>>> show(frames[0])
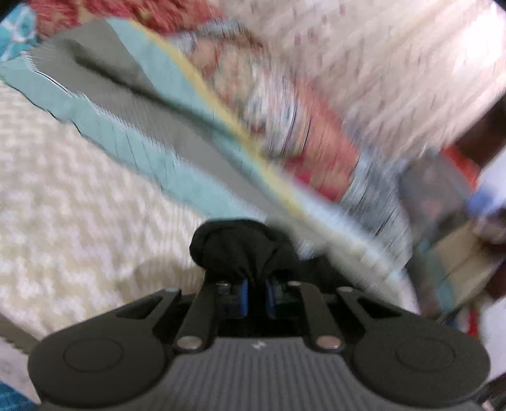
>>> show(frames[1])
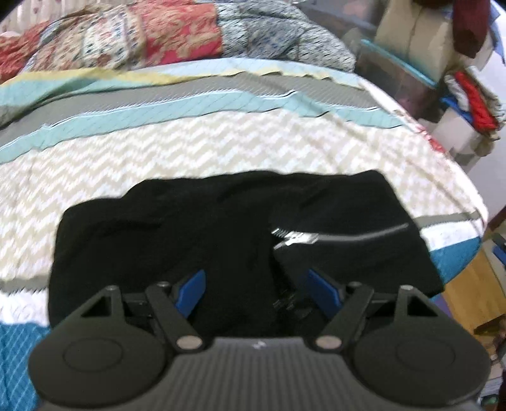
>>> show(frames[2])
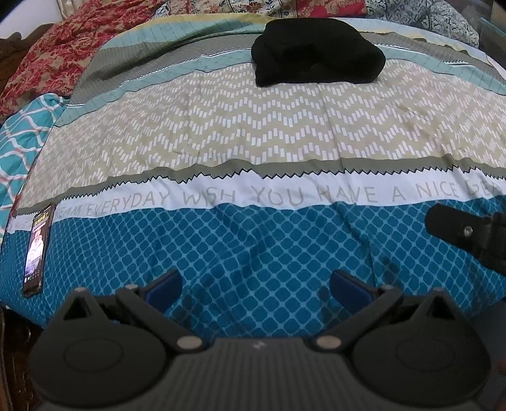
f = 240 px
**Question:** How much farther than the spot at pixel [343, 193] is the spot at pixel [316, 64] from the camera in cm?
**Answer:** 8.9 centimetres.

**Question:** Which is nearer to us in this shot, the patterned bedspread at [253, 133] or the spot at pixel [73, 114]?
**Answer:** The patterned bedspread at [253, 133].

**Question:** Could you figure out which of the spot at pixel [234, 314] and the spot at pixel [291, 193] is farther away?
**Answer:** The spot at pixel [291, 193].

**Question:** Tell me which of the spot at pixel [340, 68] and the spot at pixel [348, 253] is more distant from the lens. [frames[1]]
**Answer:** The spot at pixel [340, 68].

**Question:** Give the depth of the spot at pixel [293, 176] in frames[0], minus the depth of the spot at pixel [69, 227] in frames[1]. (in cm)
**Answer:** 43.3 centimetres.

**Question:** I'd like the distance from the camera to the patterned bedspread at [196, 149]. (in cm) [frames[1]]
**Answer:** 33.4 centimetres.

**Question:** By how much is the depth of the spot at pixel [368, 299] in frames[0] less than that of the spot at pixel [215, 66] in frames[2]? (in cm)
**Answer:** 31.8 centimetres.

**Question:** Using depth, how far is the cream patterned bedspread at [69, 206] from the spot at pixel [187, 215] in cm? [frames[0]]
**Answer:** 17.0 centimetres.

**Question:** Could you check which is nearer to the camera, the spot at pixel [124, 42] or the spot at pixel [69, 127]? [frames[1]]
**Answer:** The spot at pixel [69, 127].

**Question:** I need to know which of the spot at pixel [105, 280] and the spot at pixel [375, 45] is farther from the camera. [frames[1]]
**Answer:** The spot at pixel [375, 45].

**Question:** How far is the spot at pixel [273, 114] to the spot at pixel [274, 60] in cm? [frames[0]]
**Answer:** 35.1 centimetres.

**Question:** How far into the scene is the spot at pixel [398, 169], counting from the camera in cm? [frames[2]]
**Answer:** 22.2 centimetres.

